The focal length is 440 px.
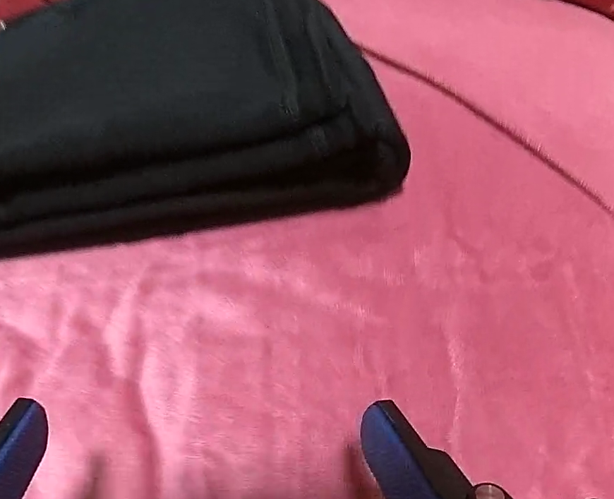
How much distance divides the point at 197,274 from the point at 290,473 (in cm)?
10.0

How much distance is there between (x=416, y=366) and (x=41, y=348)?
16.6cm

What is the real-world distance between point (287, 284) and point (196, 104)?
0.092m

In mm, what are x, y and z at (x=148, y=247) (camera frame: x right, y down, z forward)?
(-79, -2, 207)

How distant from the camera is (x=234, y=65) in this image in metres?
0.205

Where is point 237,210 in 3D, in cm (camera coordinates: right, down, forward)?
(-3.4, -1.9, 21.5)

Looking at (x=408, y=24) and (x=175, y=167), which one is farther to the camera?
(x=408, y=24)

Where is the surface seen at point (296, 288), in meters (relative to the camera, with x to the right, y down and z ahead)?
(-0.004, 0.017, 0.193)

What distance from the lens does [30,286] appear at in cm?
19.0

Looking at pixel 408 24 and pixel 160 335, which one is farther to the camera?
pixel 408 24

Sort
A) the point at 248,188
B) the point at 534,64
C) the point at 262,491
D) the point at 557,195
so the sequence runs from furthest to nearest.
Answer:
the point at 534,64, the point at 557,195, the point at 248,188, the point at 262,491

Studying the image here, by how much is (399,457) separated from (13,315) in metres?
0.189

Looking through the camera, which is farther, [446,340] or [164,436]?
[446,340]

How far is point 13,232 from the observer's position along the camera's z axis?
194 millimetres

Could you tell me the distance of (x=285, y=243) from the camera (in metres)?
0.209

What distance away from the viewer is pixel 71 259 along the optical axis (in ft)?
0.663

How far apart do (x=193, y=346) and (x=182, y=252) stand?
52 millimetres

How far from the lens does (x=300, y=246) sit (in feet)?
0.682

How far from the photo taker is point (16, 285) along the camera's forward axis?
190 millimetres

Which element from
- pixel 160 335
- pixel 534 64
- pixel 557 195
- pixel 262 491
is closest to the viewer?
pixel 262 491

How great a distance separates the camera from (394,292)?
0.631ft

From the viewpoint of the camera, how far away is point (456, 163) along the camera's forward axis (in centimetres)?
24.6

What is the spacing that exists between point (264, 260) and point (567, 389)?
154mm
